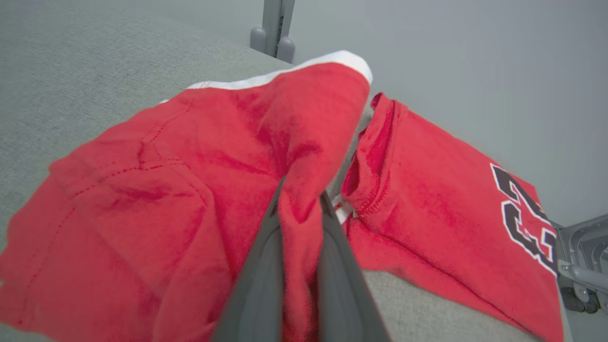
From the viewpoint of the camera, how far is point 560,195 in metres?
0.607

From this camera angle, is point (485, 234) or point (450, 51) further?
point (450, 51)

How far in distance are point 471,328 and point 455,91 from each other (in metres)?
0.498

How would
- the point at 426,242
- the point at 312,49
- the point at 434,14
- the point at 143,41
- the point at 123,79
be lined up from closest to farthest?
the point at 426,242 < the point at 123,79 < the point at 143,41 < the point at 434,14 < the point at 312,49

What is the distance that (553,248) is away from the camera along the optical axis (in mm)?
198

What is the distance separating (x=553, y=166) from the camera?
21.87 inches

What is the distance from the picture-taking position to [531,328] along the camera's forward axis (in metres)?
0.162

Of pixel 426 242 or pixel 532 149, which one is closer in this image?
pixel 426 242

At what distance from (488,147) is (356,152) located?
59.2 cm

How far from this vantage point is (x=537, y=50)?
0.401m

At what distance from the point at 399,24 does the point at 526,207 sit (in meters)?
0.396

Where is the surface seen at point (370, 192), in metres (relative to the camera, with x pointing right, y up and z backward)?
(0.045, -0.016, -0.153)

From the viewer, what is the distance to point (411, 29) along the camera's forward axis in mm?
445

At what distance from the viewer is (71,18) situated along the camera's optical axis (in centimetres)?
23.2

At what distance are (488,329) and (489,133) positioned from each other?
541 millimetres

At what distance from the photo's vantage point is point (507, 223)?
188mm

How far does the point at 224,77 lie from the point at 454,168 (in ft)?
0.781

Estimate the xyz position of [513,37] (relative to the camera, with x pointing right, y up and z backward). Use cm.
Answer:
(38.0, 23.7, -40.0)

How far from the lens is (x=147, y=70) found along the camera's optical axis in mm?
213

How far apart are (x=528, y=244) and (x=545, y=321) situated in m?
0.057

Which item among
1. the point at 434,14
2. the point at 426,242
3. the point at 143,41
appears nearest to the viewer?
the point at 426,242

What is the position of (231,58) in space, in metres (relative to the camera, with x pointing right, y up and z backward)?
(-0.082, 0.125, -0.262)

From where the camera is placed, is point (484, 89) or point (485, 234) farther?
point (484, 89)
